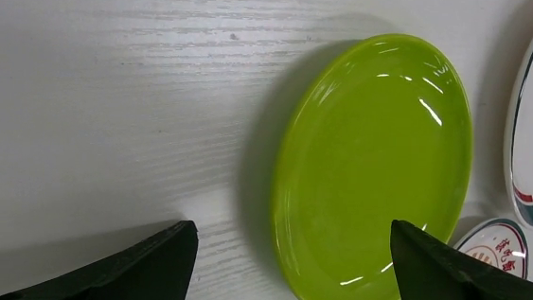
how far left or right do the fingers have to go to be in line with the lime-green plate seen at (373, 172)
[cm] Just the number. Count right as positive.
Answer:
4
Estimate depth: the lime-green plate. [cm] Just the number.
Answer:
20
